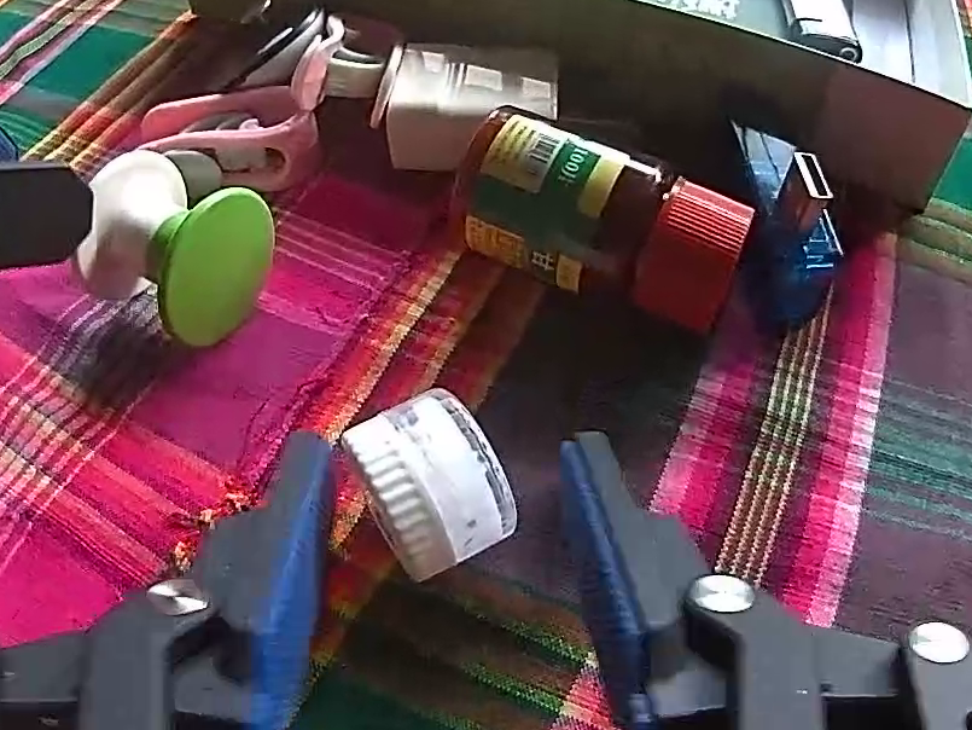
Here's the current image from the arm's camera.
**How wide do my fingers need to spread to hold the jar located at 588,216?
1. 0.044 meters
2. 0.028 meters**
2. 0.028 meters

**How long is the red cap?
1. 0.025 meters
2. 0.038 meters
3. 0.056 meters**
1. 0.025 meters

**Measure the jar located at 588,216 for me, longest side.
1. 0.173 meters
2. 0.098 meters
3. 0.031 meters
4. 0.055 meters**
4. 0.055 meters

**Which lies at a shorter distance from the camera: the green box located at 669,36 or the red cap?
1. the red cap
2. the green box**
1. the red cap

